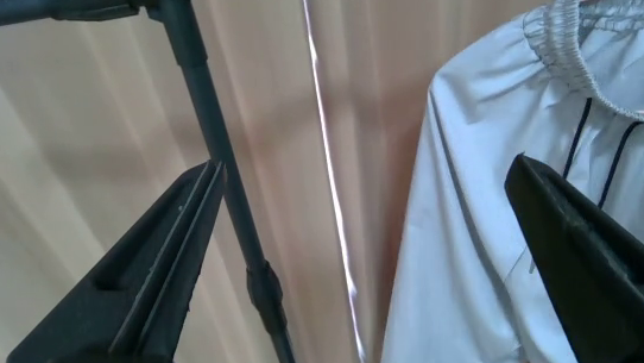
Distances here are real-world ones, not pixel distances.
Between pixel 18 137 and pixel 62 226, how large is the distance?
0.428ft

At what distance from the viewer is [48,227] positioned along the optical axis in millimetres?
514

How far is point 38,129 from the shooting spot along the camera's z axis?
1.471ft

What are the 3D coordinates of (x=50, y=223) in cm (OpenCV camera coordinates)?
(-35.4, 5.4, 51.1)

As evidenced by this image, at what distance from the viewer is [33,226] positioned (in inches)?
20.02

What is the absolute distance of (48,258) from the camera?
0.536 m

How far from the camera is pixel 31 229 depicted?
0.509 meters

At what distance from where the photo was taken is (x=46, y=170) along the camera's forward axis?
476 millimetres

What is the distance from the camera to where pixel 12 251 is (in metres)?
0.518

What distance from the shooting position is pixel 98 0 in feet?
0.799

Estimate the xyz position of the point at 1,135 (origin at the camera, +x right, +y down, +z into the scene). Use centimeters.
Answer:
(-35.9, -5.2, 44.3)

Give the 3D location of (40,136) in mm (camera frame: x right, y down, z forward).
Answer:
(-323, -52, 453)

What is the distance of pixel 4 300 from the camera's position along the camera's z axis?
1.811ft
